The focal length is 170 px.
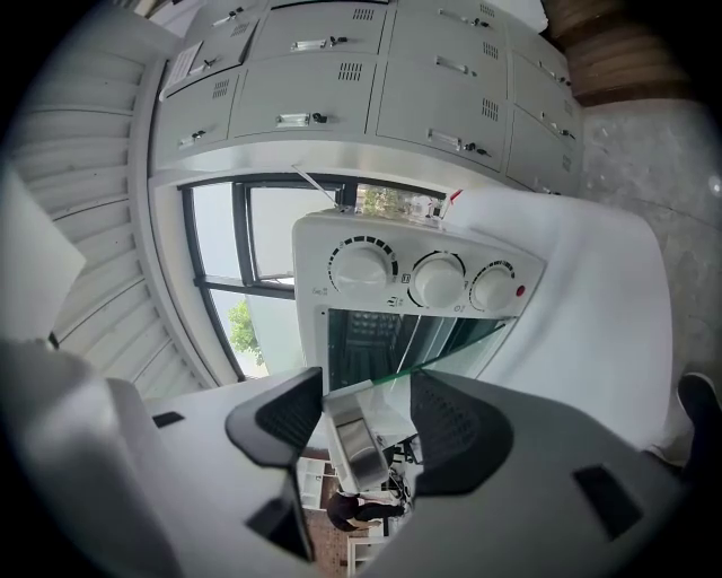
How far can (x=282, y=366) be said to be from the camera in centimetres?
199.5

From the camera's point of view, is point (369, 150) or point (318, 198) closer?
point (369, 150)

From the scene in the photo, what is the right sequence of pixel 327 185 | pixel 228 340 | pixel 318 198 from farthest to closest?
pixel 228 340
pixel 318 198
pixel 327 185

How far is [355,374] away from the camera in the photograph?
429 millimetres

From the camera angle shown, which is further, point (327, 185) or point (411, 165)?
point (327, 185)

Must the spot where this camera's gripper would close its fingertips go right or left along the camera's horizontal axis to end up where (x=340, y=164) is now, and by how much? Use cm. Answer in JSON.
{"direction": "left", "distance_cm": 10.7}

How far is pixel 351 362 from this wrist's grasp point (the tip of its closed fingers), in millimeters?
388

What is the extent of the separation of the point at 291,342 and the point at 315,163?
174.3 cm

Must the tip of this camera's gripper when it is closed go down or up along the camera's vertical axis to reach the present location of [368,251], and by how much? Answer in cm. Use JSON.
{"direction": "up", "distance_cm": 7.9}

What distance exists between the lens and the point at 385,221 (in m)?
0.121

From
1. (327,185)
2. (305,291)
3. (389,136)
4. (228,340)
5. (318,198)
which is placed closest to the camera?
(305,291)

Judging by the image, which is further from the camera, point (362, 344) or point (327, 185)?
point (327, 185)

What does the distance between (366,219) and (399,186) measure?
45.07 inches

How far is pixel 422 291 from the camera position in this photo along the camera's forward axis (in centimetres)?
12.6

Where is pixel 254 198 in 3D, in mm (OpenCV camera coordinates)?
(-901, -733, 1156)

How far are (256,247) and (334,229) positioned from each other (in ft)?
5.197

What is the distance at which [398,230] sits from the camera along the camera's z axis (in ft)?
0.392

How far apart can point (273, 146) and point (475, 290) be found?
0.673 m

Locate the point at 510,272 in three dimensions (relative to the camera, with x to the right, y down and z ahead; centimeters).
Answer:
(14.0, -1.4, 13.4)

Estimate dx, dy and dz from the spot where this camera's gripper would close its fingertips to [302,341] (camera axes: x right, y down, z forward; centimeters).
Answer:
(-5.7, 0.3, 6.1)

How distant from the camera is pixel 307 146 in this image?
0.437m

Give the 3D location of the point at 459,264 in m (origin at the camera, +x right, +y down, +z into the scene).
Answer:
(0.079, -0.019, 0.130)

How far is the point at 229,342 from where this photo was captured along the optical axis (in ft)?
6.078

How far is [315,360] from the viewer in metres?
0.179

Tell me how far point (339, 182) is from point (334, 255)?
1.147 m

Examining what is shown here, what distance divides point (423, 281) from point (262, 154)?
776mm

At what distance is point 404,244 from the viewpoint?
0.123m
